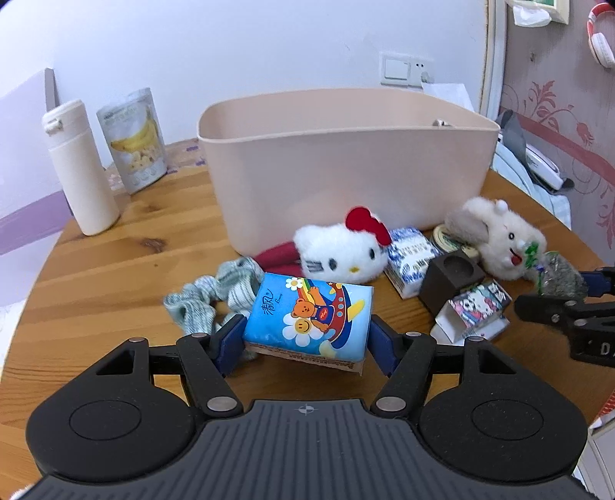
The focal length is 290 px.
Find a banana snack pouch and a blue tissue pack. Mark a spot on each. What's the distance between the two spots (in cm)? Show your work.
Banana snack pouch: at (129, 122), depth: about 34.5 cm
Blue tissue pack: at (317, 322), depth: about 13.2 cm
Offset across the image: about 36.0 cm
Depth offset = 34.5 - 13.2 = 21.3 cm
Distance = sqrt(offset across the image^2 + depth offset^2) = sqrt(36.0^2 + 21.3^2) = 41.8 cm
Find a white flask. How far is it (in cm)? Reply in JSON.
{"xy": [73, 151], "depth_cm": 23.6}
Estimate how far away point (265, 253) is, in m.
0.229
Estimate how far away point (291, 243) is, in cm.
23.2
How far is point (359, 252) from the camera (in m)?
0.202
